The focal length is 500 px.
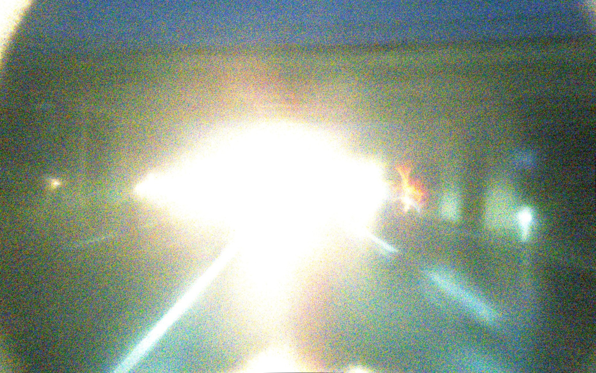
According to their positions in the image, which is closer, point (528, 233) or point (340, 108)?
point (528, 233)

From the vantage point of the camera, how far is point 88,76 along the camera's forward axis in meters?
23.6

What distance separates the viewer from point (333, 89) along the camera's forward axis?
2082cm

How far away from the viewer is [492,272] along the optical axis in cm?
1590

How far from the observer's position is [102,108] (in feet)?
89.1

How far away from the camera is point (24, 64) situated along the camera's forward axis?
2342 centimetres

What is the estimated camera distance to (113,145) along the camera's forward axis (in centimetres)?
3310

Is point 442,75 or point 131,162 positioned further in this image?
point 131,162

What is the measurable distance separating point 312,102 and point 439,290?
1668 cm

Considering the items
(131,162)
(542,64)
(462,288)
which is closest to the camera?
(462,288)

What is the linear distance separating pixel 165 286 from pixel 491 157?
12173 millimetres

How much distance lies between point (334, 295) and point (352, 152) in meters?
51.2

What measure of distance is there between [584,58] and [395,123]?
44.4 ft

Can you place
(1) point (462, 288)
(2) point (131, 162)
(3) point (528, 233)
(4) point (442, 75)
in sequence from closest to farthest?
(1) point (462, 288) → (3) point (528, 233) → (4) point (442, 75) → (2) point (131, 162)

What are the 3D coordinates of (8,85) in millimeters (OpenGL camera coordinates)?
(-14898, 4736, -25394)

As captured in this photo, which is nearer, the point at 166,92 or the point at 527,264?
the point at 527,264

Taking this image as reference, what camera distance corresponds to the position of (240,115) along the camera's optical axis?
3013cm

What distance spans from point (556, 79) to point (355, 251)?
35.7 metres

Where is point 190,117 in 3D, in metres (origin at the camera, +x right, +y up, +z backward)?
(-6.95, 3.89, -30.98)

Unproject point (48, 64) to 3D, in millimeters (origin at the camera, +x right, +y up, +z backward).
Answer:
(-11751, 5214, -23164)

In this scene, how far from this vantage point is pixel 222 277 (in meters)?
8.38

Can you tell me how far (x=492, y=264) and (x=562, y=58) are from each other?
7.32 meters

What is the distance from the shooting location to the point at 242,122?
32782 mm
